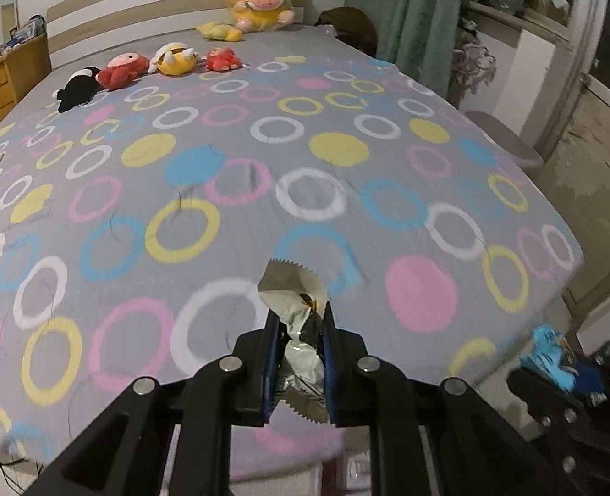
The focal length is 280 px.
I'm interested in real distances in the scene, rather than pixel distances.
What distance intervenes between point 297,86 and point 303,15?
1.371m

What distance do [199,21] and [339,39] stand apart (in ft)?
2.905

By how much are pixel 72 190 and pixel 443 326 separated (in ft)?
1.954

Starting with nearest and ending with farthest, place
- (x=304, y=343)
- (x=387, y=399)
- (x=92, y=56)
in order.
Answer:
1. (x=387, y=399)
2. (x=304, y=343)
3. (x=92, y=56)

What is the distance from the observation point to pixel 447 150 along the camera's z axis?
0.523m

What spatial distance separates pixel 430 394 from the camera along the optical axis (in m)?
0.070

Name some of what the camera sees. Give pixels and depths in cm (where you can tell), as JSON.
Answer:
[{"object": "crumpled silver wrapper", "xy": [296, 289], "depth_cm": 10.2}, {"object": "blue packet", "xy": [548, 355]}]

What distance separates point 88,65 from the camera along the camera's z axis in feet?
3.101

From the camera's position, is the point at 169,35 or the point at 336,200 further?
the point at 169,35

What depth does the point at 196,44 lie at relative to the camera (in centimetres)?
101.8

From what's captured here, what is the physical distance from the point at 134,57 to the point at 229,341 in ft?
3.258

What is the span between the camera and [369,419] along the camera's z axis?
67mm

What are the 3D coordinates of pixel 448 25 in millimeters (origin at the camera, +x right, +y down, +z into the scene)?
(595, -899, 765)

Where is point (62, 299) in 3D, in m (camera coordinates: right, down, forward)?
(-0.295, 0.067, 0.244)

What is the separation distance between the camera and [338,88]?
2.235ft

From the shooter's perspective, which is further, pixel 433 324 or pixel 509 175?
pixel 509 175

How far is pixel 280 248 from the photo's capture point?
1.086ft

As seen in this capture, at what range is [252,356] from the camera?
0.085 meters
